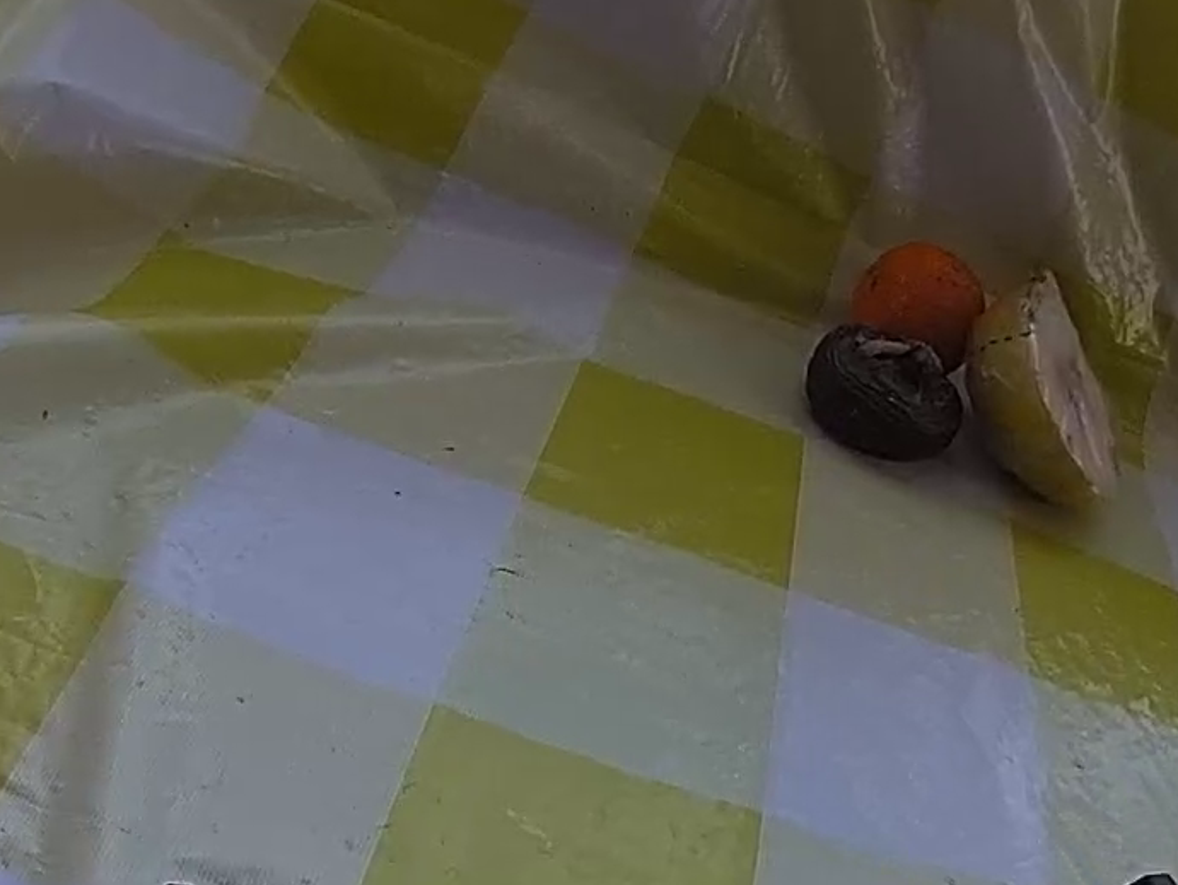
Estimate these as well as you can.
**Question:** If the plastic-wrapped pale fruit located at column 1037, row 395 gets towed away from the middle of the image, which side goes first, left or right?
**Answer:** right

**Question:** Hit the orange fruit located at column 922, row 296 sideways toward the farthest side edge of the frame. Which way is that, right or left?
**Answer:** left

